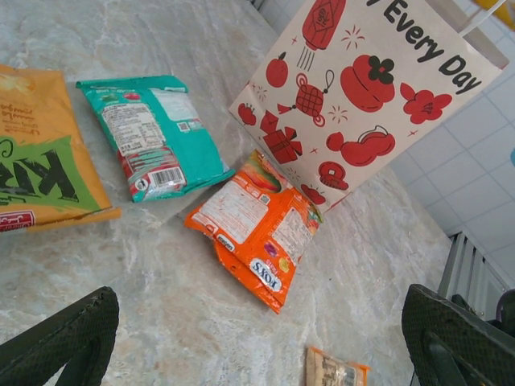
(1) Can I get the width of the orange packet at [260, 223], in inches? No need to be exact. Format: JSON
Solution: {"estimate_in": 5}
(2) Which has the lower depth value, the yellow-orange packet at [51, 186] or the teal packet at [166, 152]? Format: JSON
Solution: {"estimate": "yellow-orange packet"}
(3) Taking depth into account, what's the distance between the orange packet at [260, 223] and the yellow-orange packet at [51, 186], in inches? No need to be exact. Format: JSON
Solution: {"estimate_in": 8}
